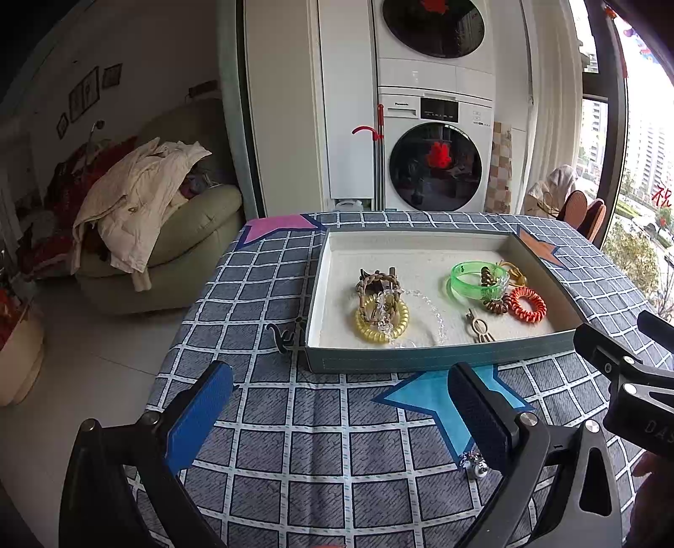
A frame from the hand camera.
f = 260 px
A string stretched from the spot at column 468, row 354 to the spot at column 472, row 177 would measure 1310 millimeters.
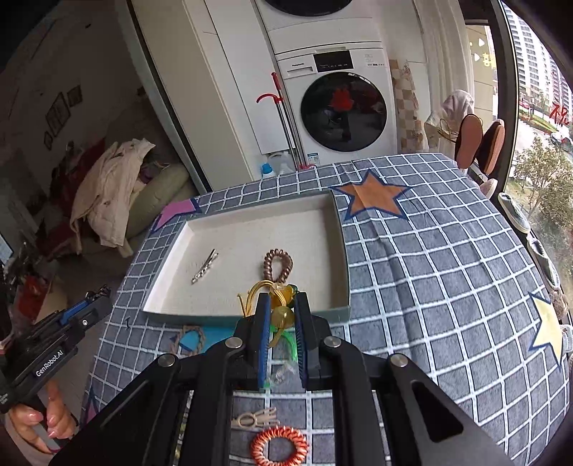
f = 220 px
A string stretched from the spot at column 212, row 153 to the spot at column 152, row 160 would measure 404 millimeters.
